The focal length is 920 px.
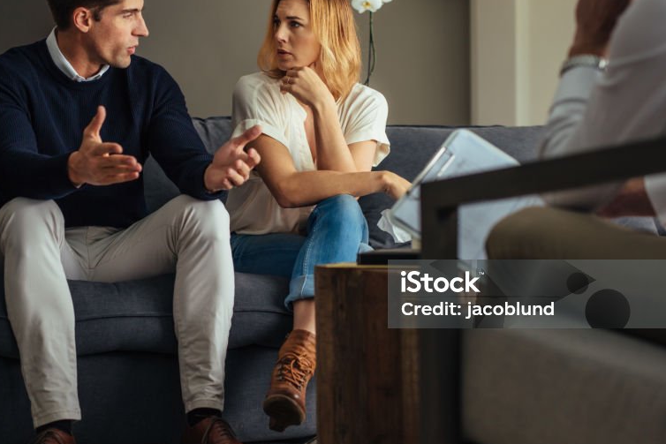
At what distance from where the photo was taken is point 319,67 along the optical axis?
8.50 ft

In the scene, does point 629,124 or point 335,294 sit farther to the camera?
point 335,294

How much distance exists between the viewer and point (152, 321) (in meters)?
1.99

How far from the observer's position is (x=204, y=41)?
25.4 ft

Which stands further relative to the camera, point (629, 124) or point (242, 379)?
point (242, 379)

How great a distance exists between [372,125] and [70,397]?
44.7 inches

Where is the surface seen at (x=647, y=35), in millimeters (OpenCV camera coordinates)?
(262, -156, 776)

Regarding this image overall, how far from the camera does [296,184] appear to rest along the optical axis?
7.41 feet

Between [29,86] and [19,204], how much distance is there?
0.37 meters

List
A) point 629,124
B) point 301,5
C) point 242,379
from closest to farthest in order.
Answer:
point 629,124, point 242,379, point 301,5

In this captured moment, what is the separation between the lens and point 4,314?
186cm

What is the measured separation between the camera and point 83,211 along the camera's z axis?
2.17 meters

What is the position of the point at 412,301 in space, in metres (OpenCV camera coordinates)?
(0.11, 0.11, 1.29)

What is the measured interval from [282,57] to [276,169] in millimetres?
419

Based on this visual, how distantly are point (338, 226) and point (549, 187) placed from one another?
1.37 metres

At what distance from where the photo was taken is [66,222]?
2.16m

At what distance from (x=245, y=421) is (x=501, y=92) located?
558cm

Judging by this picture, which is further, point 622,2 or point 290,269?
point 290,269

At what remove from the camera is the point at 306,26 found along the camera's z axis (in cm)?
256

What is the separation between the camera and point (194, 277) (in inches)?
77.7

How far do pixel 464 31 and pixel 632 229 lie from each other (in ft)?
22.5

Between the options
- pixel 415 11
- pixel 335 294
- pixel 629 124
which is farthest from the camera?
pixel 415 11

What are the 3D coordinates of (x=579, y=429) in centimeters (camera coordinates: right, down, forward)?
(21, 18, 81)
